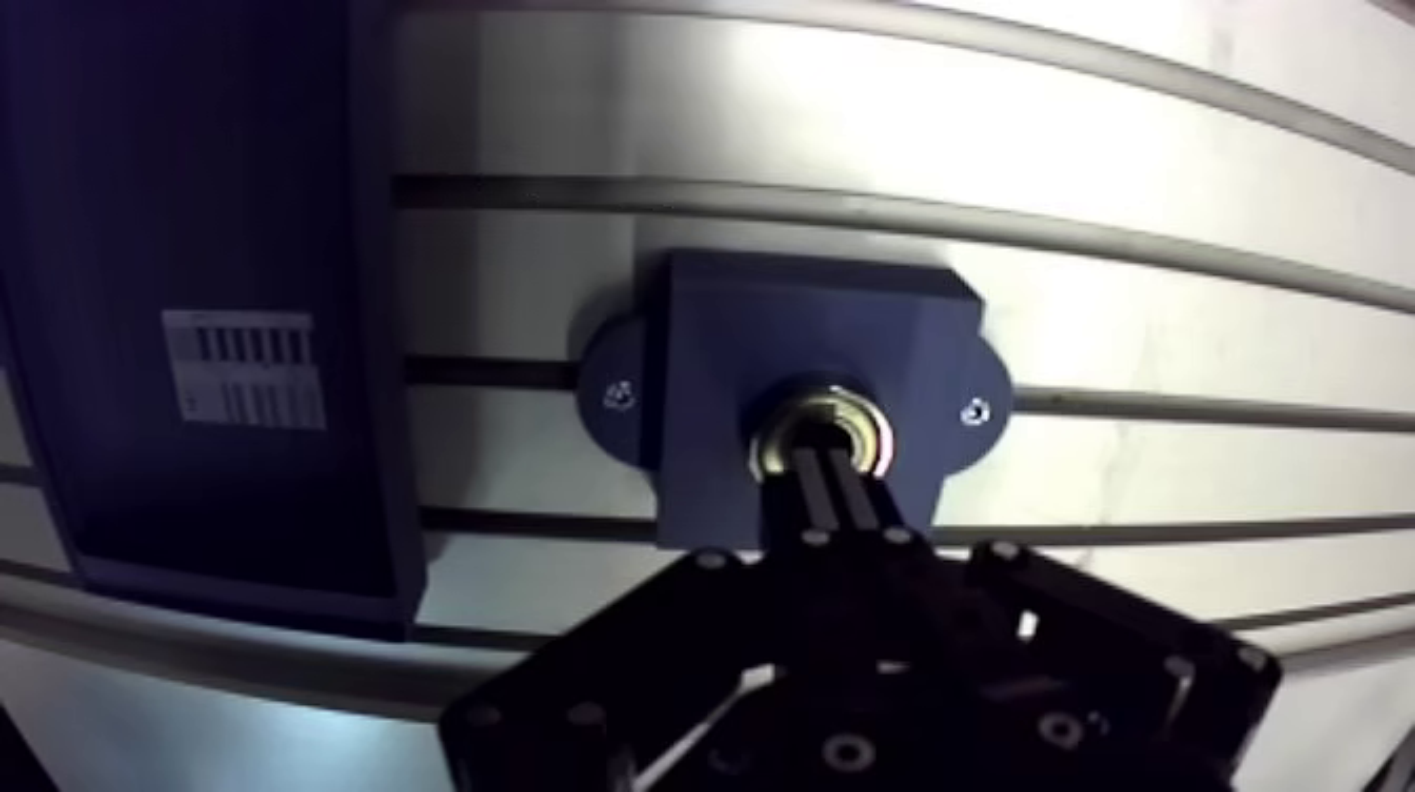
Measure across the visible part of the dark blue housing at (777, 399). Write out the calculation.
Actual size ≈ 11.8 cm
Endpoints: (578, 399), (1013, 399)
Size in the image = 1013 - 578 = 435 px
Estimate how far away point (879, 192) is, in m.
0.192
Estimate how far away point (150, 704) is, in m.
0.265
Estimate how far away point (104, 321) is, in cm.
19.5
